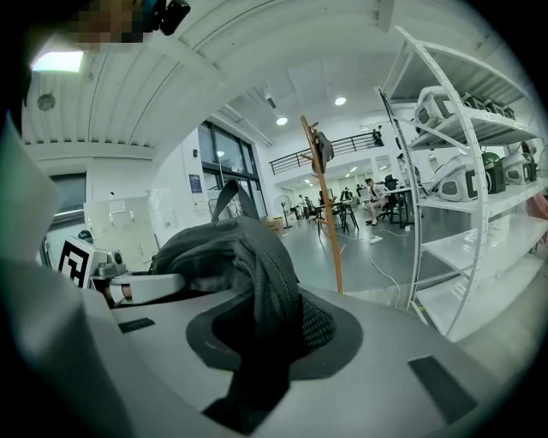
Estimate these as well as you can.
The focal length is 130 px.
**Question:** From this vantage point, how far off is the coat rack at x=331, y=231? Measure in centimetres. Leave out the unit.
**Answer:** 73

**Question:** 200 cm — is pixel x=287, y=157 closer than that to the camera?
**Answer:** no

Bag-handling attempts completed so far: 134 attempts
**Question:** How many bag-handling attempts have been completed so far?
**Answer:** So far, 134 attempts have been completed.

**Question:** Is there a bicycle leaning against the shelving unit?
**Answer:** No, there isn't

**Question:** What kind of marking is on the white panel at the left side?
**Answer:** A blocky black-and-white square marker

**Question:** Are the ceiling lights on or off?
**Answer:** On

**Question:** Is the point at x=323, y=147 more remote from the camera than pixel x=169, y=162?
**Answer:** no

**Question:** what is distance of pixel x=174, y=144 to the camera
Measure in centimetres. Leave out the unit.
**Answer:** 161

